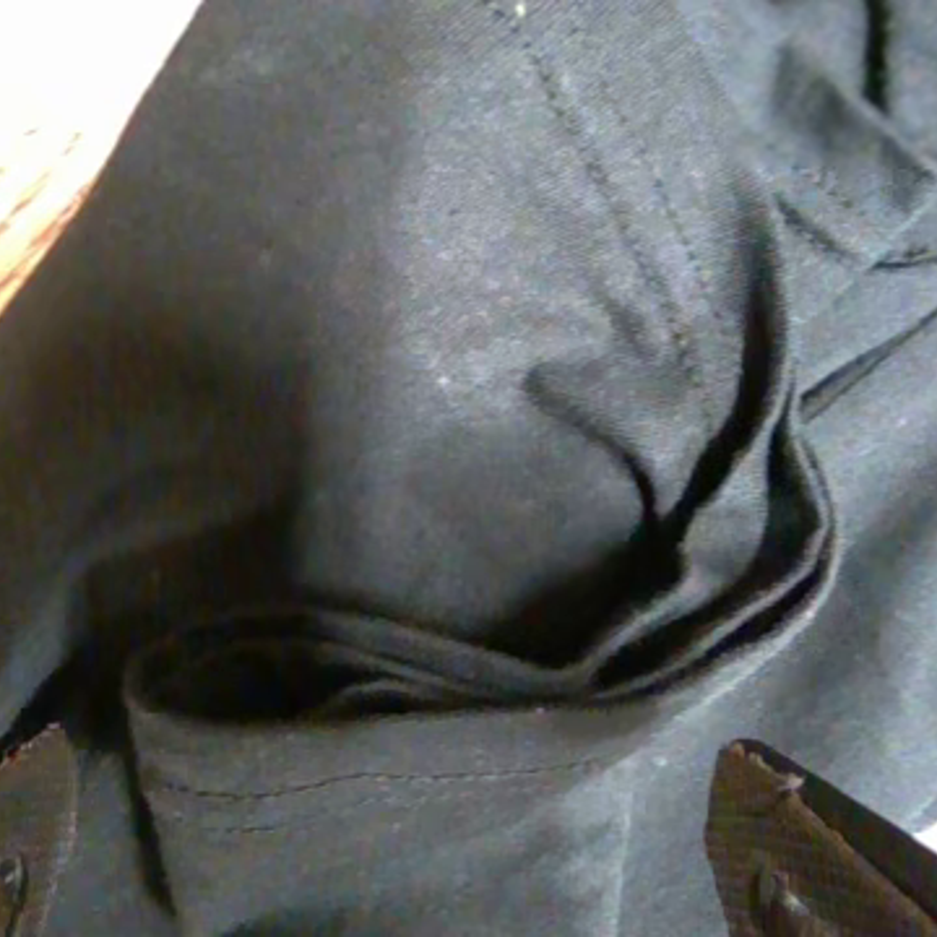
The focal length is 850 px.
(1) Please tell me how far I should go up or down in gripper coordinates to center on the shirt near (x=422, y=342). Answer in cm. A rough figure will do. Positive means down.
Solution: -3
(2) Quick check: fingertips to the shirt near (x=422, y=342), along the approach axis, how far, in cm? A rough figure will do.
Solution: 6
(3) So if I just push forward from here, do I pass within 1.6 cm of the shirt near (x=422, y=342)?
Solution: nope
